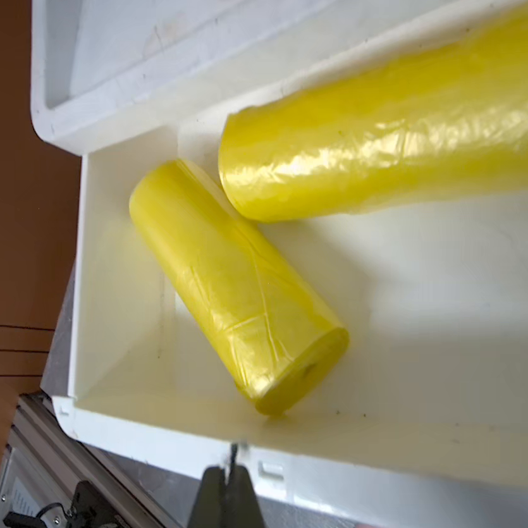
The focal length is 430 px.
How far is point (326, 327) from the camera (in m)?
0.166
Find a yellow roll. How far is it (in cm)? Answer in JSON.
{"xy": [277, 336], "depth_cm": 16.5}
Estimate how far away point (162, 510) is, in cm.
44.9
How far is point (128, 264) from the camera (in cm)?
23.8
